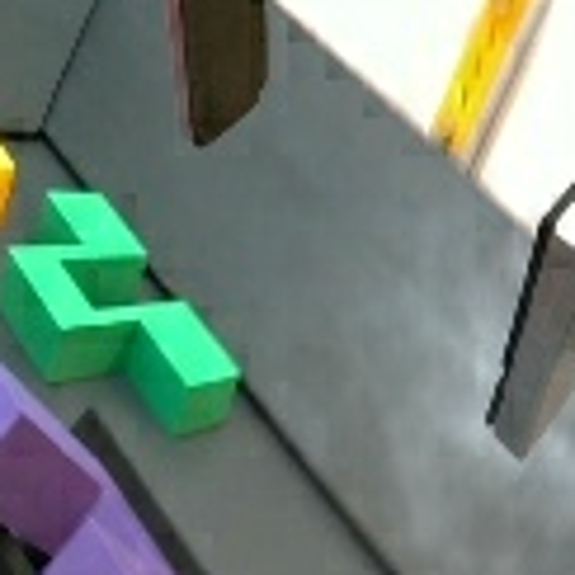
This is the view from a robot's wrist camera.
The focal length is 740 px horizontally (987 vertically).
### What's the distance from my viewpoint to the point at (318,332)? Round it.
approximately 51 centimetres

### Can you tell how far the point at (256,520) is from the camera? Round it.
approximately 42 centimetres

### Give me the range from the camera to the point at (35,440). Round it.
approximately 26 centimetres

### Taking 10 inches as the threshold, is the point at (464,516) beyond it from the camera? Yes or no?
yes

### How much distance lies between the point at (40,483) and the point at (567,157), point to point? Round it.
approximately 46 centimetres

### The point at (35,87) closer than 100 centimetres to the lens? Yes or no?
yes

